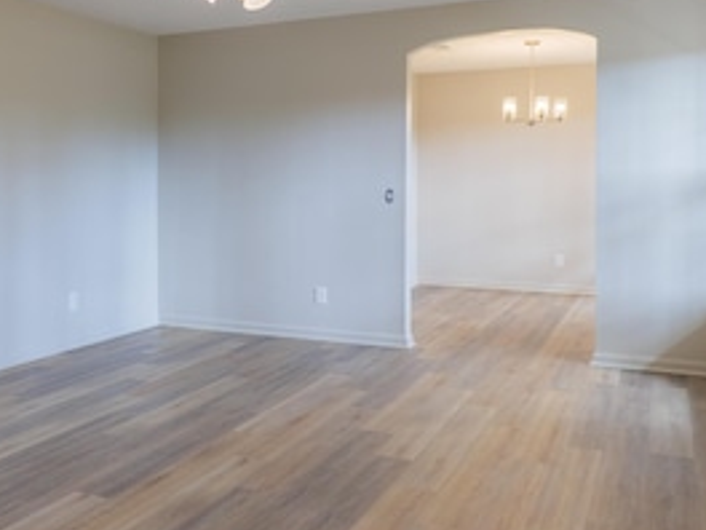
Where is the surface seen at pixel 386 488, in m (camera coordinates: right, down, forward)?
(0.11, 0.91, 3.36)

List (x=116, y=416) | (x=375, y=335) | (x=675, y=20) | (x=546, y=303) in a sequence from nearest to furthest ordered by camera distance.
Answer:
(x=116, y=416) → (x=675, y=20) → (x=375, y=335) → (x=546, y=303)

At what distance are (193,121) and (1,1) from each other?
2.01 m

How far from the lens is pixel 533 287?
919 cm

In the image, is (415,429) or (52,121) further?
(52,121)

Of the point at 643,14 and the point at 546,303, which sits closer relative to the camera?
the point at 643,14

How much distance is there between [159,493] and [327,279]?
3171 millimetres

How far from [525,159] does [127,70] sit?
4.93 metres

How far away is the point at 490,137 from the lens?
9.29 metres

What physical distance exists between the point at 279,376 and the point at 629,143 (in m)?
2.78

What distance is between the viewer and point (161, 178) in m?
6.58

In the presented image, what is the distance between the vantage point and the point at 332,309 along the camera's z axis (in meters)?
6.20

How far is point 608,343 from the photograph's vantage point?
18.3ft

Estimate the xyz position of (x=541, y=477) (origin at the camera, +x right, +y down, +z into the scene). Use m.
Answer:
(0.77, 0.89, 3.55)

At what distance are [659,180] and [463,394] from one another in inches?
76.6

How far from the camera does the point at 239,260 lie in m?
6.41

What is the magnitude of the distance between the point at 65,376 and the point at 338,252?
2289 mm

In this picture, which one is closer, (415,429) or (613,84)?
(415,429)

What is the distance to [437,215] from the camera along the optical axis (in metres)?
9.59

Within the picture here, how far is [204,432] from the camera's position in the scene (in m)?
3.94

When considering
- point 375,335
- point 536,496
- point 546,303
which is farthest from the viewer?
point 546,303

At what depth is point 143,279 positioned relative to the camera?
645 cm

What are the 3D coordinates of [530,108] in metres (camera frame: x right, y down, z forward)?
(1.97, -1.81, 9.00)
